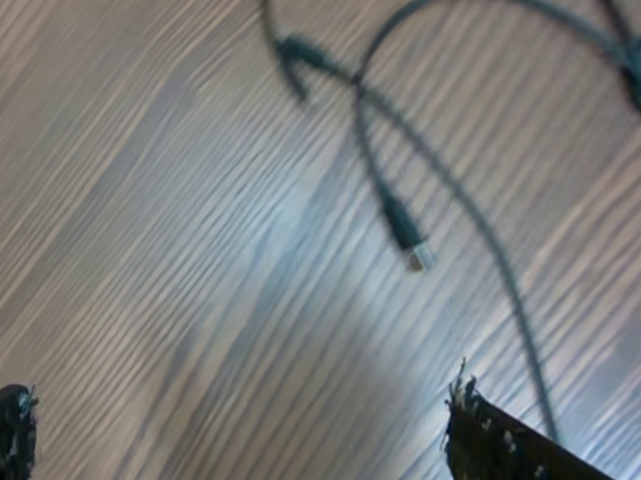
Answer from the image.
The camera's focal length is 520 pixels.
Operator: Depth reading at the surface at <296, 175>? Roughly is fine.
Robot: About 11 inches.
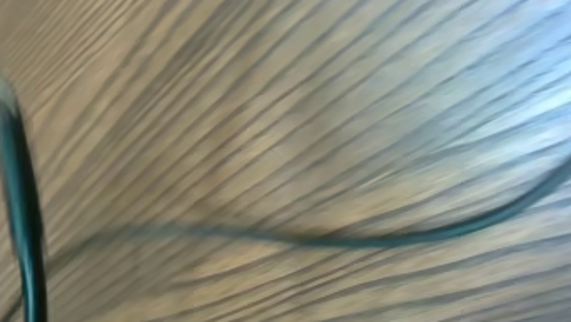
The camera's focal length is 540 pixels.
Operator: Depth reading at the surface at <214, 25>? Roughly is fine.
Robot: About 9 inches.
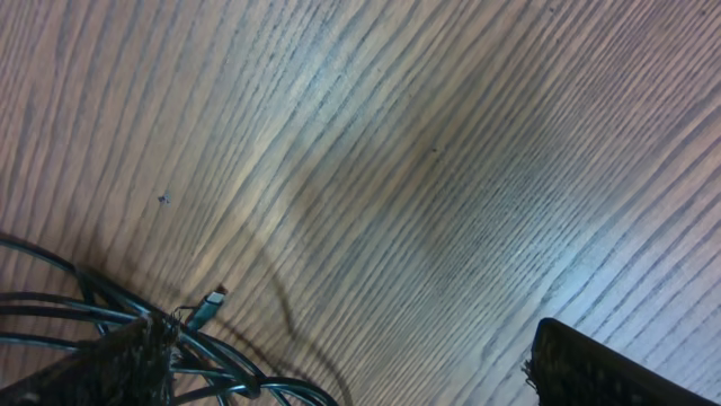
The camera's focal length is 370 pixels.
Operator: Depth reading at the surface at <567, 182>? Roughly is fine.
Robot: About 7 inches.
